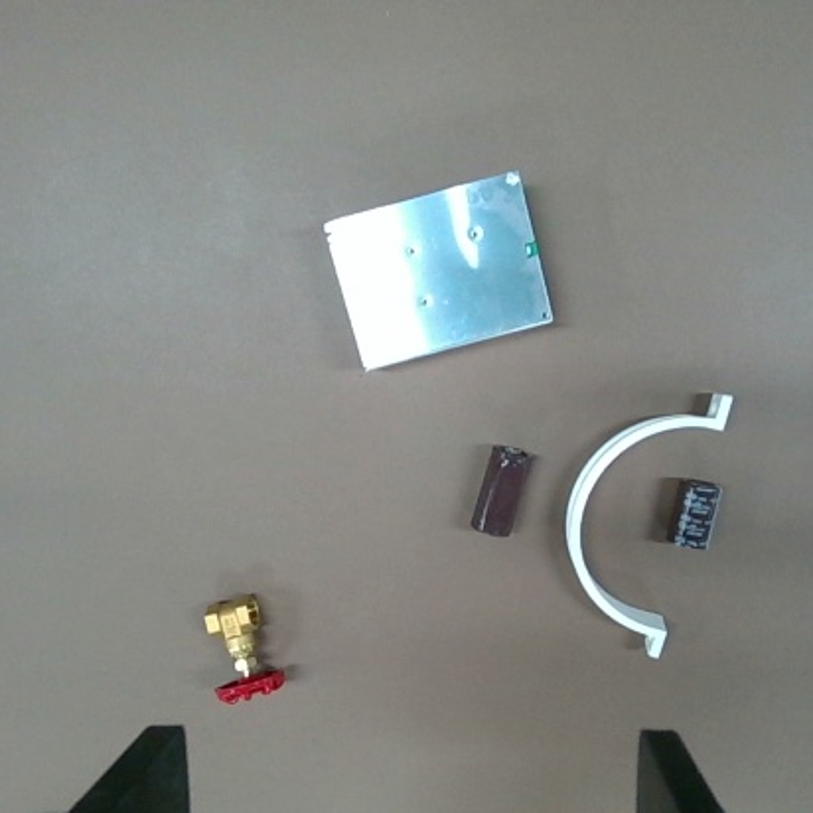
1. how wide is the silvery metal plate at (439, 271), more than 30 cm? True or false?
False.
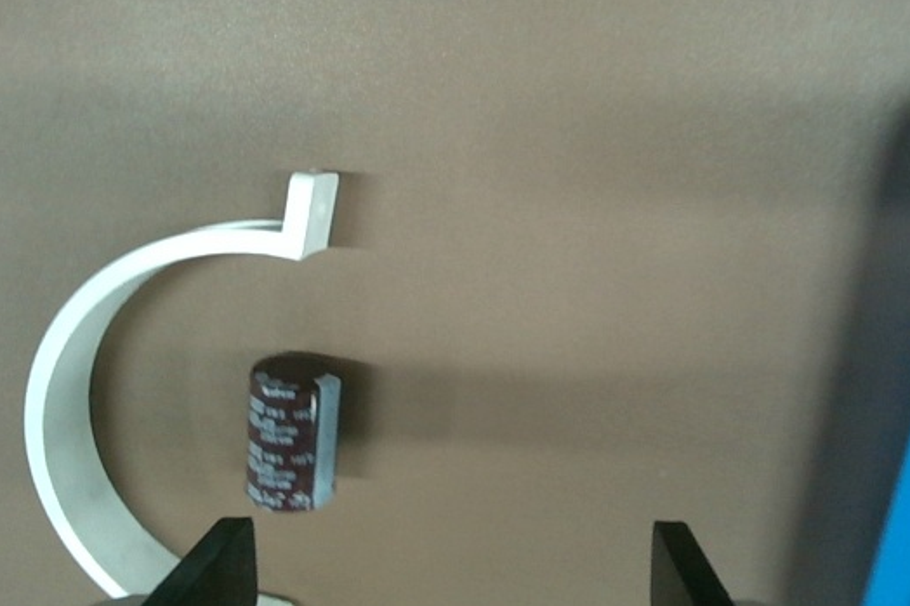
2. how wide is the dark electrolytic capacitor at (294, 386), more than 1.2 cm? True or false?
True.
